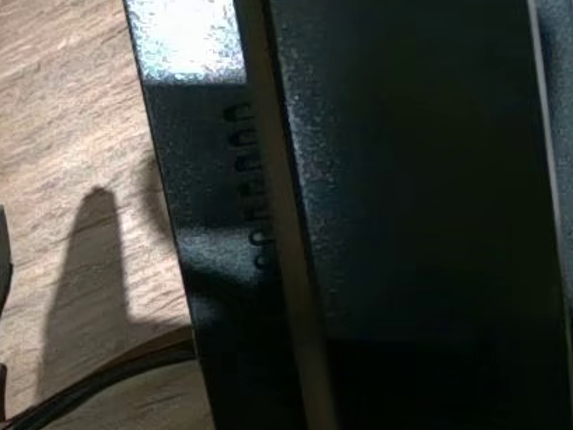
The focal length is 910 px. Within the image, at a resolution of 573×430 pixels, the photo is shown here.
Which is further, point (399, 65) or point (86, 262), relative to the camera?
point (86, 262)

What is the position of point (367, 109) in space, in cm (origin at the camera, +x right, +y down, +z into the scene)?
(0.9, -1.2, 10.6)

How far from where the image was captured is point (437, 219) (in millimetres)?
108

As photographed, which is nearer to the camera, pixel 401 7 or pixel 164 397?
pixel 401 7

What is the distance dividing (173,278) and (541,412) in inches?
3.79

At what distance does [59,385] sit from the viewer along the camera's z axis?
18.9 cm

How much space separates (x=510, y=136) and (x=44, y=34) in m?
0.112

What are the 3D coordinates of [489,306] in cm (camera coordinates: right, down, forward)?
(2.4, 1.1, 10.9)

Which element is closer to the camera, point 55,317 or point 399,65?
point 399,65

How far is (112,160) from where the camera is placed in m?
0.188

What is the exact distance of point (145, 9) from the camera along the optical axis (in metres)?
0.137

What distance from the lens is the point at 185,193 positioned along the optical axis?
14.1 cm

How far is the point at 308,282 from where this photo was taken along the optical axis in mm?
109

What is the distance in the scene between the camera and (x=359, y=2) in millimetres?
104

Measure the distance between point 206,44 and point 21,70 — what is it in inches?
2.51

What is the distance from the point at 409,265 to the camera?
4.26 inches

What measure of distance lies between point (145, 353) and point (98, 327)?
0.037ft

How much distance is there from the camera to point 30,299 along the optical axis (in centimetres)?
18.8

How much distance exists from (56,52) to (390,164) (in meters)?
0.102

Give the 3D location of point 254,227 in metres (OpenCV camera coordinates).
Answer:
(-0.005, 0.002, 0.142)
